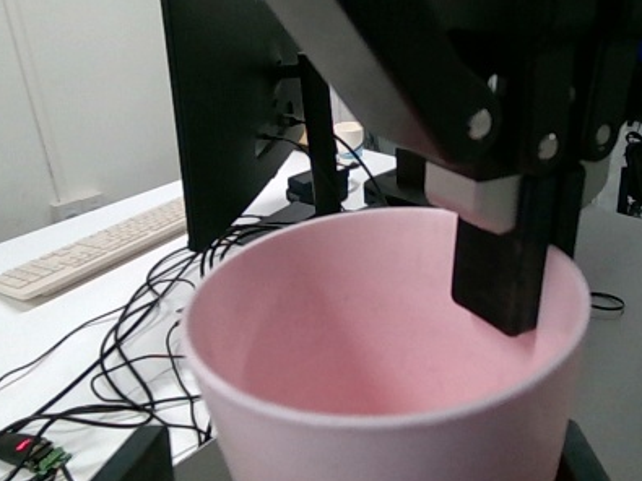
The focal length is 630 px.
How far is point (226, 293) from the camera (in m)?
0.139
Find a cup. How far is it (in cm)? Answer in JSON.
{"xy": [394, 444], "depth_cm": 9.5}
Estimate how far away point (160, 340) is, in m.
0.842
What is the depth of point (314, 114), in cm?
93.2
